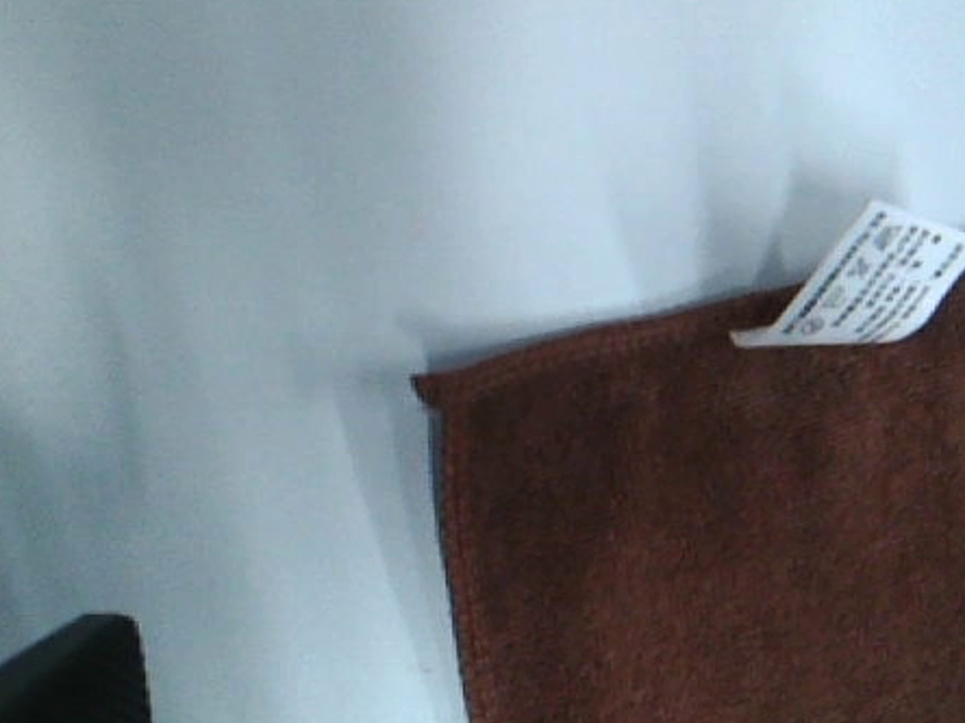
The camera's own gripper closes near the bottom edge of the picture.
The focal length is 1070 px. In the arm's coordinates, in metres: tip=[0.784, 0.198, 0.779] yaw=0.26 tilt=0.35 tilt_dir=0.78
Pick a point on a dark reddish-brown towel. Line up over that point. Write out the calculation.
Dark reddish-brown towel: pixel (737, 567)
Going straight down, the gripper lands at: (465, 545)
Offset right in the picture ≈ 0.049 m
Offset up in the picture ≈ -0.009 m
Picture right, in the arm's axes = (cos(yaw), sin(yaw)) = (cos(0.26), sin(0.26)) = (0.966, 0.257)
Picture up, in the arm's axes = (-sin(yaw), cos(yaw)) = (-0.257, 0.966)
Move = offset right * picture right + offset up * picture up = 0.049 * (0.966, 0.257) + (-0.009) * (-0.257, 0.966) = (0.050, 0.004) m
New position = tip + move = (0.784, 0.198) + (0.050, 0.004) = (0.834, 0.202) m
Distance to move = sqrt(0.050^2 + 0.004^2) = 0.050 m
Lined up before moving (within 0.02 m)? 0.050 >= 0.02, so no
